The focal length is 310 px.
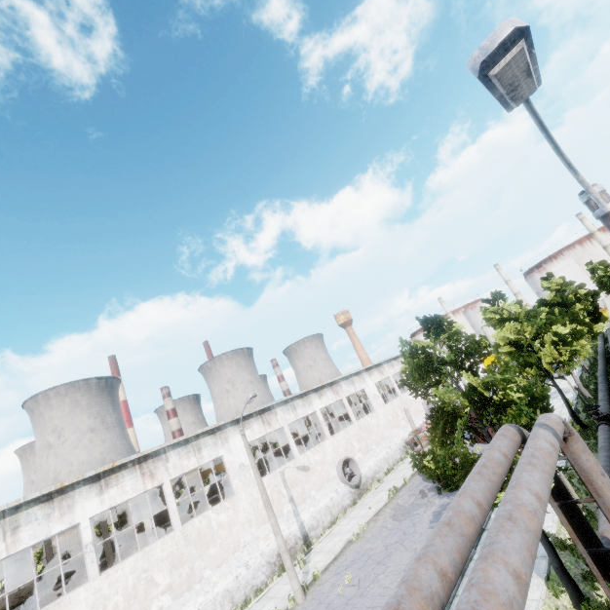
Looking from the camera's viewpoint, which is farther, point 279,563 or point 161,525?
point 161,525

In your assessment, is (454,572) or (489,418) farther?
(489,418)

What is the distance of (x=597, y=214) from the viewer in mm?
4193

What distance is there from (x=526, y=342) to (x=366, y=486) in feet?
58.9

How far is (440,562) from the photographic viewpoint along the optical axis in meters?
4.57

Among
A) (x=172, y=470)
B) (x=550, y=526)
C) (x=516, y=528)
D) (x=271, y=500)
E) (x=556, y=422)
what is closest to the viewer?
(x=516, y=528)

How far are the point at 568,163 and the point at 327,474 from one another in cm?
2707

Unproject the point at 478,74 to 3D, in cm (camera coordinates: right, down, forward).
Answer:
(170, -225, 304)

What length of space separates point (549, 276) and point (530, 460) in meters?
56.4

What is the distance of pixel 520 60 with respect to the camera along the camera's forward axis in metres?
2.97

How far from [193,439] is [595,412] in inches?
938

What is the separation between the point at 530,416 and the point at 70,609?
20868mm

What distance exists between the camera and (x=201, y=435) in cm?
2133

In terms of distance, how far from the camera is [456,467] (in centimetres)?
1068

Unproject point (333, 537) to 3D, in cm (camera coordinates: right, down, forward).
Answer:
(197, 1608, 2159)

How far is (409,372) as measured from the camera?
1086 cm

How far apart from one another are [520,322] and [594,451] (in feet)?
25.9

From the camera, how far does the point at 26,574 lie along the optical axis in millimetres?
28480

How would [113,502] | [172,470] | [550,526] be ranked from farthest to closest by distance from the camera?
[172,470], [113,502], [550,526]

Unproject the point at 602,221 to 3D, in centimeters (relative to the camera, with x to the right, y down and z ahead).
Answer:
(401, -112, 420)

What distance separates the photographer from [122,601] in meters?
15.1

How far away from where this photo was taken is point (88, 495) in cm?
1630

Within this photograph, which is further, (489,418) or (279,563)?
(279,563)
